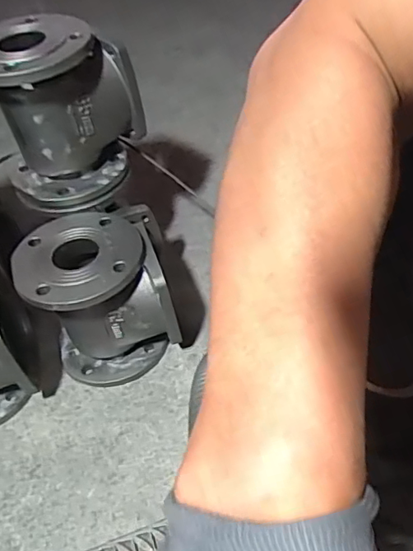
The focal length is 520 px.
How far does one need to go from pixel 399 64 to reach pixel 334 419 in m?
0.147

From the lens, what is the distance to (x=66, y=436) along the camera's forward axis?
2.475 feet

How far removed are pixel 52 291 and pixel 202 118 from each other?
641mm

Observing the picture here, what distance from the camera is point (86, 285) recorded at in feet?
2.261

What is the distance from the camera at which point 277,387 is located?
17.4 centimetres

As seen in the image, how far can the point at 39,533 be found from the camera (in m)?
0.665

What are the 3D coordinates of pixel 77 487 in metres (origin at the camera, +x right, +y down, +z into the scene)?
(-0.175, 0.288, 0.700)

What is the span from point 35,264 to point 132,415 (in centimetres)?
25.1

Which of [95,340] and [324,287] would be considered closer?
[324,287]

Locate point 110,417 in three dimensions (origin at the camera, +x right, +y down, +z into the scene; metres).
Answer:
(-0.141, 0.210, 0.767)

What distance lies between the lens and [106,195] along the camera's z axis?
79.5 centimetres

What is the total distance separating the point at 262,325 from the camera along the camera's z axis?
19.2cm

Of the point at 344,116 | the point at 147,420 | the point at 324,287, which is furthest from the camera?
the point at 147,420

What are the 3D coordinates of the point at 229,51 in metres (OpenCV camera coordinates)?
(0.065, -0.566, 1.421)

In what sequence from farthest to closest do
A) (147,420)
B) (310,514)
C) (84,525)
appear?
(147,420) → (84,525) → (310,514)

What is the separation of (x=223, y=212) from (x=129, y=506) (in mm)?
563

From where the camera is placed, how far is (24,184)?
81.5 centimetres

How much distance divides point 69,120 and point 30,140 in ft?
0.215

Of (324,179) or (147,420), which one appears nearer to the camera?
(324,179)

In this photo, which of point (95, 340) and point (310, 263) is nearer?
point (310, 263)

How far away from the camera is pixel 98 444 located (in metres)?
0.741

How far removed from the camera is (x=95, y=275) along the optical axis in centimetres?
69.7

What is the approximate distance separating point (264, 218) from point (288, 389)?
7.2cm
